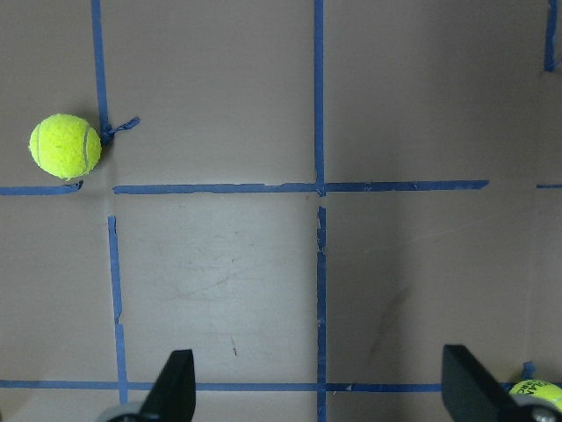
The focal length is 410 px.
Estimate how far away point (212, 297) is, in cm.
47.5
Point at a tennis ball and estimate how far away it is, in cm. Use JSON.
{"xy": [65, 145], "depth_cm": 40.2}
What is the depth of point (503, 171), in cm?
44.5
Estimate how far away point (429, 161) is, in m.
0.447
